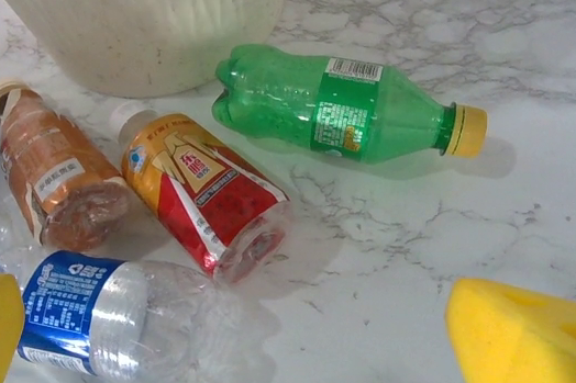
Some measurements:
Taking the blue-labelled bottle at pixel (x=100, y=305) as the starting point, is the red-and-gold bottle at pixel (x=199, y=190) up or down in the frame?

up

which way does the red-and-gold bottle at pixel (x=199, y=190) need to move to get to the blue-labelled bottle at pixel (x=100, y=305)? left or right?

left

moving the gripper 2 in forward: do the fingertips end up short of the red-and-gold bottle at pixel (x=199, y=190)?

Yes.

